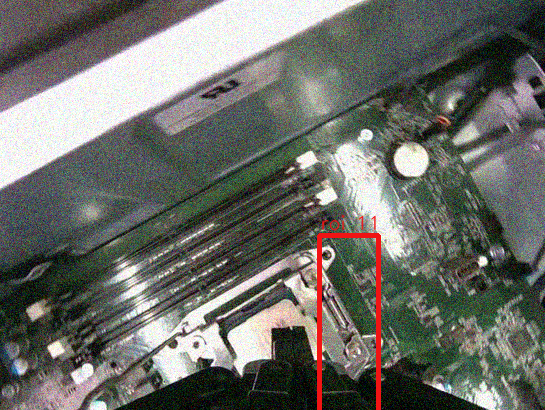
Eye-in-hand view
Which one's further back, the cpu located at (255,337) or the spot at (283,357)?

Looks like the cpu located at (255,337).

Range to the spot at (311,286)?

Maybe 18.2cm.

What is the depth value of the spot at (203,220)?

Somewhere near 18.0cm.

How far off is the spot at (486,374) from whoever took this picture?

Looks like 19.3cm.

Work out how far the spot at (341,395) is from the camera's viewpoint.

Maybe 8.9cm.

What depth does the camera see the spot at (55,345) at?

I'd say 15.6cm.

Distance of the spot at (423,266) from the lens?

Somewhere near 19.2cm.

